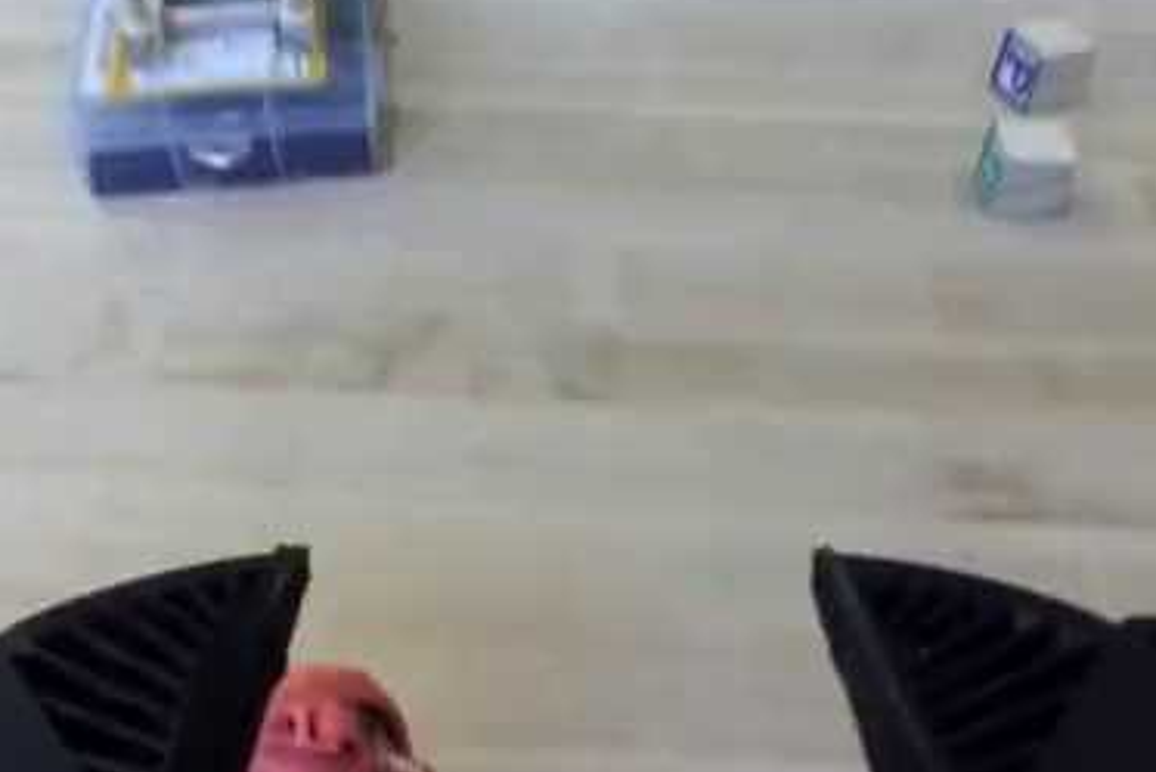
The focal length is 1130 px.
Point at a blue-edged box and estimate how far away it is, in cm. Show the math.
Position in the image: (249, 110)
Edge pixels: (79, 76), (381, 48)
Size in the image = sqrt((381 - 79)^2 + (76 - 48)^2) = 303 px
True size: about 13.1 cm
Distance = focal length * true size / size in the image = 1130 * 13.1 / 303 = 48.9 cm
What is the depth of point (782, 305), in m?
0.455
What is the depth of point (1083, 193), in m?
0.497
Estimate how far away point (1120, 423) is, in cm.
41.6
